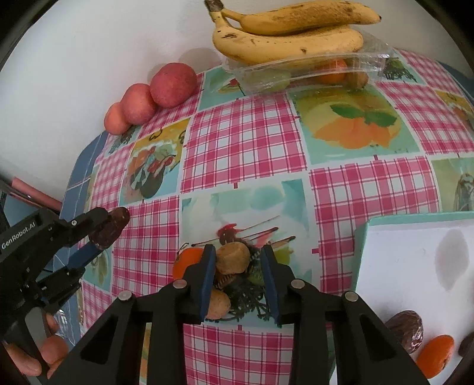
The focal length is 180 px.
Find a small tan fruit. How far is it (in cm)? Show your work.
Position in the image: (233, 256)
Edges: (231, 242), (234, 273)
Size in pixels = √((234 − 231)² + (273 − 242)²) = 31 px
Physical size ≈ 2.3 cm
Distance = focal length × physical size / size in pixels = 180 × 2.3 / 31 = 13.4 cm
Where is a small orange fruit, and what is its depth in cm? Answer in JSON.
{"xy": [191, 256], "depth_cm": 12.3}
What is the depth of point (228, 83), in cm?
22.9
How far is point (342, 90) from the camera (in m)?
0.150
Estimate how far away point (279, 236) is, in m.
0.135
